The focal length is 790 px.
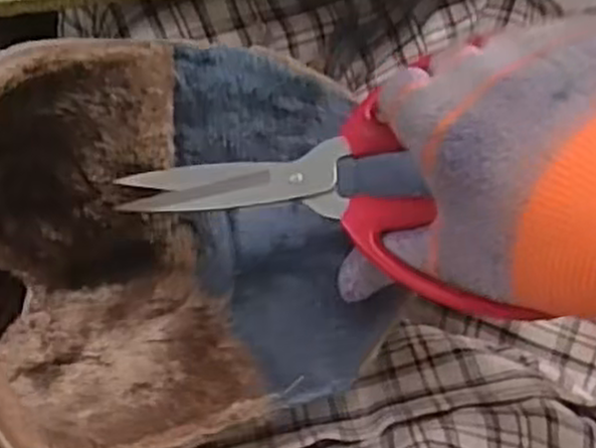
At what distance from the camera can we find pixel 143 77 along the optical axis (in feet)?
1.07

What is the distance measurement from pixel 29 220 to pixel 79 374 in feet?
0.26

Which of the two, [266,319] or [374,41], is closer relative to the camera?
[266,319]

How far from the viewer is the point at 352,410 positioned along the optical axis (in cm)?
34.0

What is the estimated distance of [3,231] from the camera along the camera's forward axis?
362mm

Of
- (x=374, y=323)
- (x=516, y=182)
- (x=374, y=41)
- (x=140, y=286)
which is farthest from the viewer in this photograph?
(x=374, y=41)

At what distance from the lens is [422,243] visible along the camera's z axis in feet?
0.96

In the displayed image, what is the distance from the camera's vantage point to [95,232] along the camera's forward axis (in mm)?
357

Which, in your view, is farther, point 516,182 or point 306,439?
point 306,439

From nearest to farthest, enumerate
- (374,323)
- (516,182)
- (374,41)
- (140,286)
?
(516,182) < (374,323) < (140,286) < (374,41)

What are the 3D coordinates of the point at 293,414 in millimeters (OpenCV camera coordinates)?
(-2, 82, 340)

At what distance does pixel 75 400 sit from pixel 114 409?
20 millimetres

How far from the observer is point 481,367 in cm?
34.4

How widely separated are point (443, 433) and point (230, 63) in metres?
0.17

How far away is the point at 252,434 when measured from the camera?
332mm

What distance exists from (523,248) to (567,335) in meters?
0.15

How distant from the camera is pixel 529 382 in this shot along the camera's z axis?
0.33 metres

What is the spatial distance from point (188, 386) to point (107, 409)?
34 mm

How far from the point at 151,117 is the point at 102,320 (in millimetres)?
91

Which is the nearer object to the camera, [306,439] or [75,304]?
[306,439]

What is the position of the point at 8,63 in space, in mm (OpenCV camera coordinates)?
(-115, -63, 306)

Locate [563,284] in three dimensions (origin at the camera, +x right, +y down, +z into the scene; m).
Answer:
(0.081, 0.019, 0.254)

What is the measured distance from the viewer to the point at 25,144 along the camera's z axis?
338 mm
